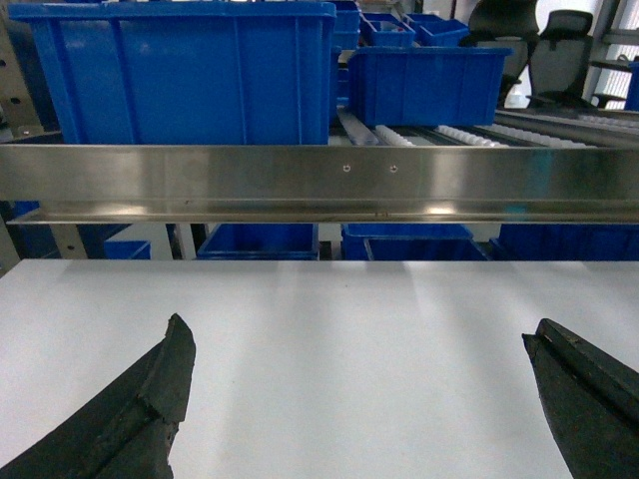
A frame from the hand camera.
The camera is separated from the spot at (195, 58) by four hundred fifty-three millimetres.
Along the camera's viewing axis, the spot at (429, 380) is four hundred ten millimetres out.
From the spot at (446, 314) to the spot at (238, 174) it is three hundred eleven millimetres.
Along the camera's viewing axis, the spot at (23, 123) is five hundred ninety millimetres out.
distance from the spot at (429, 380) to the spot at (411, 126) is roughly seven hundred thirty-two millimetres
